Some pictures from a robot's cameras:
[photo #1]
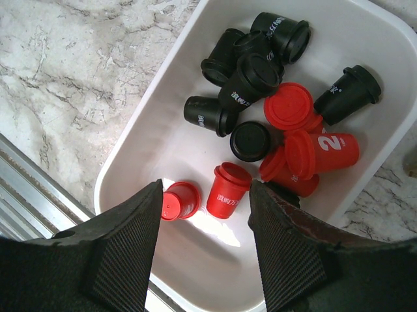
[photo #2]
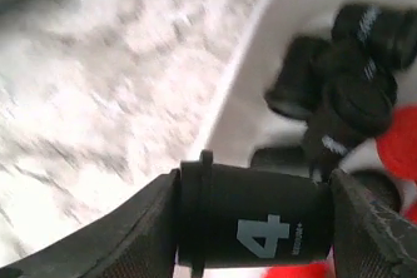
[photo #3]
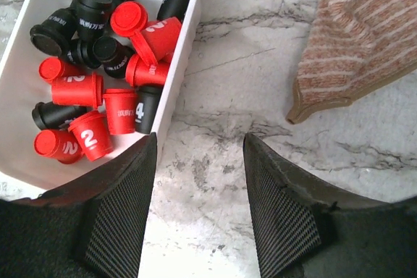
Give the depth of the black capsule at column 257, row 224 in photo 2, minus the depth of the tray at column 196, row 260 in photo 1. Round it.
-0.11 m
